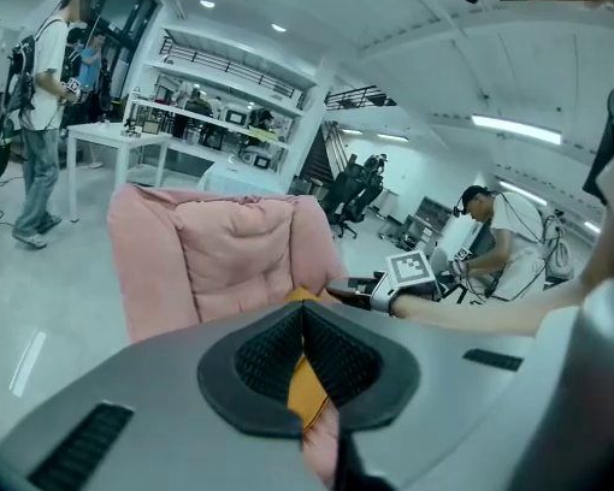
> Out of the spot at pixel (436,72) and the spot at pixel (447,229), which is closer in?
the spot at pixel (436,72)
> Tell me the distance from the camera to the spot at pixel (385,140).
about 4.34 m
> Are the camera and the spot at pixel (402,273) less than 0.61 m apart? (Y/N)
Y
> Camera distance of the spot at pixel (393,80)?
about 2.06 m
